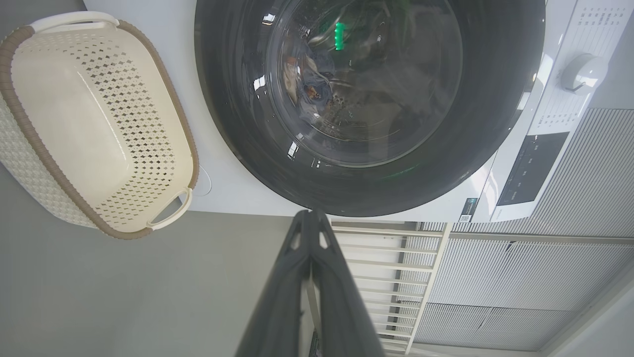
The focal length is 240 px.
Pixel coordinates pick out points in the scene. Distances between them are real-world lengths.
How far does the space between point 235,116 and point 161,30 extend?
17.7 cm

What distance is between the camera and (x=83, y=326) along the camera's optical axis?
0.37 metres

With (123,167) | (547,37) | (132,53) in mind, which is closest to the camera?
(547,37)

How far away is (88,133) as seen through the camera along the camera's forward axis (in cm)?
39.8

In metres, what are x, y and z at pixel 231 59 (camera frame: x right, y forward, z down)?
(-0.123, 0.346, -0.166)

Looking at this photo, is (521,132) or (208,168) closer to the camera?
(521,132)

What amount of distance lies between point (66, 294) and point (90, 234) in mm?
93

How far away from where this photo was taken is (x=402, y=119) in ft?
1.34

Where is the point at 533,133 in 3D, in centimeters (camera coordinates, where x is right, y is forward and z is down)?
(34.3, 37.2, -6.5)

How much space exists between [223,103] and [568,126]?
541 mm

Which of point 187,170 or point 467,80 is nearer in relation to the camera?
point 467,80

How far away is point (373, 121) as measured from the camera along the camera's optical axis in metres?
0.43

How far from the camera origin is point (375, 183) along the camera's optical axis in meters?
0.43

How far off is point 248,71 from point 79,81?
0.29 metres

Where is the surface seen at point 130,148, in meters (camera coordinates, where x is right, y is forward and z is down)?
(-0.364, 0.461, -0.049)

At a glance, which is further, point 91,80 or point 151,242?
point 151,242

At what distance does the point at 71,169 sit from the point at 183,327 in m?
0.47

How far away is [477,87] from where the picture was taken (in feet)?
1.09

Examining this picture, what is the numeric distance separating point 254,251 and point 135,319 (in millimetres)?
601

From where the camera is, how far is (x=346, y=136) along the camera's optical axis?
450mm

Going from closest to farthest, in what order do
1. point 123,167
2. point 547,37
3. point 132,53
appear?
point 547,37, point 132,53, point 123,167

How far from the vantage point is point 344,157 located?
443 millimetres

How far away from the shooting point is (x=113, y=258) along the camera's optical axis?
1.406 feet
